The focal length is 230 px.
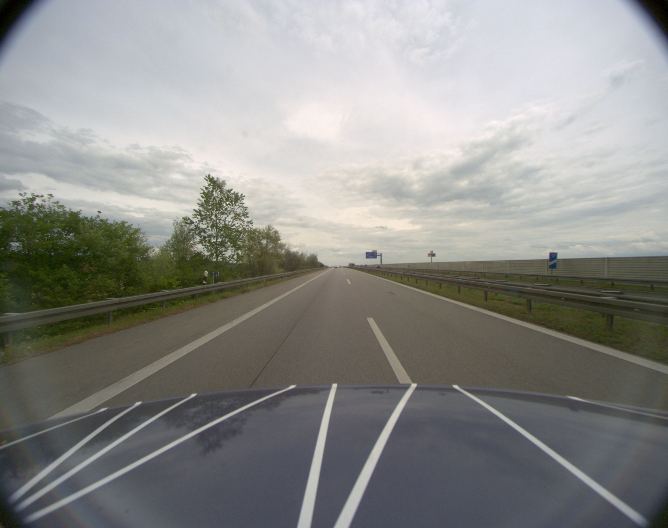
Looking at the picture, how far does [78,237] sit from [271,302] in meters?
7.21

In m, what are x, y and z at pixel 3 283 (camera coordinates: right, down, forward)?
(-9.36, 0.47, 6.61)

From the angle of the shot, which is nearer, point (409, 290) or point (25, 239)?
point (25, 239)

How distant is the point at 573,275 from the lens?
18392 mm

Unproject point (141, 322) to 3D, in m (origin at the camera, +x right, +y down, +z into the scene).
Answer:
(-5.66, 1.64, 6.86)

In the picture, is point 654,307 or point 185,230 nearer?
point 654,307

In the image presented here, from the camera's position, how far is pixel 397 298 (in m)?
10.5

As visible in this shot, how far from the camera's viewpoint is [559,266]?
21337 millimetres

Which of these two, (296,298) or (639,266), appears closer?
(296,298)

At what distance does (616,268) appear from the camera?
56.0 ft

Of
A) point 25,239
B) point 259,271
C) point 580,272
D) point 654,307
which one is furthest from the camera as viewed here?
point 259,271

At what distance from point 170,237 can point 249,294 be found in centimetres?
1159

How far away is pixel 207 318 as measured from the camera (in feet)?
25.6

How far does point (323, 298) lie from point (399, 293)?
4.06 m

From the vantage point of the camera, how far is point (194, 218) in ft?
60.4

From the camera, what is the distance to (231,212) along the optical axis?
1888 cm

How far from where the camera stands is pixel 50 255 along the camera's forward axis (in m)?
8.23

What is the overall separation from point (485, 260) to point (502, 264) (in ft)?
11.4

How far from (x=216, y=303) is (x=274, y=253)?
62.7 feet

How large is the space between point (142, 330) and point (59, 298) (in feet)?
9.18

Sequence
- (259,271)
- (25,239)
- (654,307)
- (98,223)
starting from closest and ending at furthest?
(654,307)
(25,239)
(98,223)
(259,271)

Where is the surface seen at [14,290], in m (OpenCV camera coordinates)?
(-8.99, 0.66, 6.57)

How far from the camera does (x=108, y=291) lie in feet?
26.6
